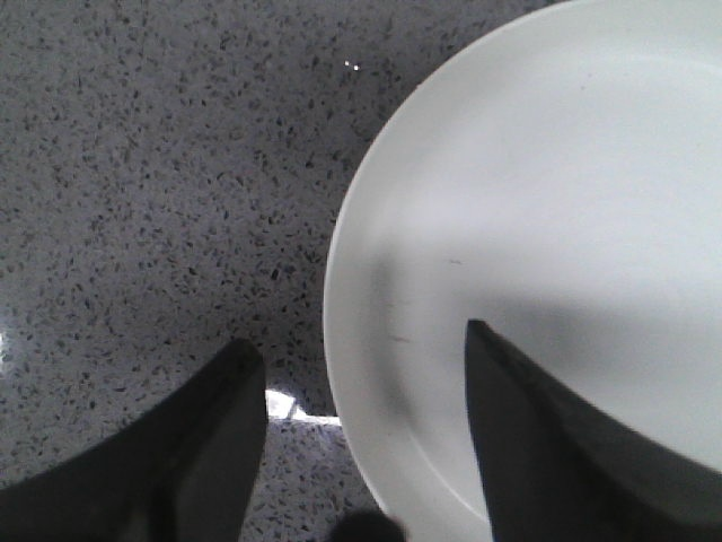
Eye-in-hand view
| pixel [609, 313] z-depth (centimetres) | 17.1 |
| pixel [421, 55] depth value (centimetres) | 18.3 |
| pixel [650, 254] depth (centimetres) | 17.1 |
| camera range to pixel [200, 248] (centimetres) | 18.3 |
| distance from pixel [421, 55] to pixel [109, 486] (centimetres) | 15.6 |
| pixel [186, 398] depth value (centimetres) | 9.2 |
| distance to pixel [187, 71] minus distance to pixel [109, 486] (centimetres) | 12.1 |
